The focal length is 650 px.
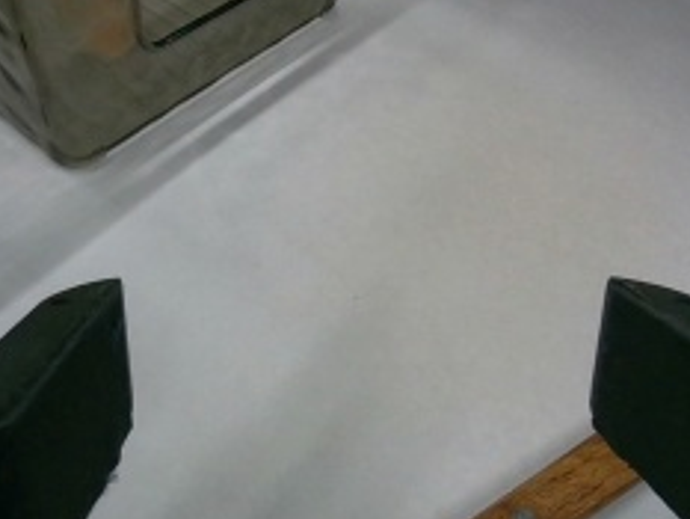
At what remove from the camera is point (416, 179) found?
0.23 meters

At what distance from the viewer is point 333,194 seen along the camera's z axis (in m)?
0.22

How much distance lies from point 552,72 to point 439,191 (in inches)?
3.83

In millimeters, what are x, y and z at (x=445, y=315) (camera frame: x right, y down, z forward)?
(31, 18, 201)

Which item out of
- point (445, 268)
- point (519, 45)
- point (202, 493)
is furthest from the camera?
point (519, 45)

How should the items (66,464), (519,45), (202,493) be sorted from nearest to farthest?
(66,464) → (202,493) → (519,45)

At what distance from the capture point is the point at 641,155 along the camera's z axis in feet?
0.86

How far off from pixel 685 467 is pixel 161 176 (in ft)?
0.59

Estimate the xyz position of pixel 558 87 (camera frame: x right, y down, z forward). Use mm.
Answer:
(91, -73, 281)

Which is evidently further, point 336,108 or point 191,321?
point 336,108

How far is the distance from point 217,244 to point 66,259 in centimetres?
4.6

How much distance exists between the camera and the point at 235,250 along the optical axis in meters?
0.20

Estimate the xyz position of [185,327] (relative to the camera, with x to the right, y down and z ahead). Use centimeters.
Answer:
(-4.6, 2.0, 18.4)

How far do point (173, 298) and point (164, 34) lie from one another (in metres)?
0.09

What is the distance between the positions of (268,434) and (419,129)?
13.6 cm

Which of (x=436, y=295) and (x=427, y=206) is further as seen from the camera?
(x=427, y=206)

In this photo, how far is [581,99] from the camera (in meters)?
0.28

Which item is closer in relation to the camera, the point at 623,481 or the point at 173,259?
the point at 623,481

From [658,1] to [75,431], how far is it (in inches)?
14.19

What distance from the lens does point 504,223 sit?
0.23 meters

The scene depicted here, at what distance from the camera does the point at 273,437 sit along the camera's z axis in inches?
6.63

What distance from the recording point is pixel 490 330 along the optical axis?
0.20 metres

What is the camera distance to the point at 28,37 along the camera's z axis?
173mm
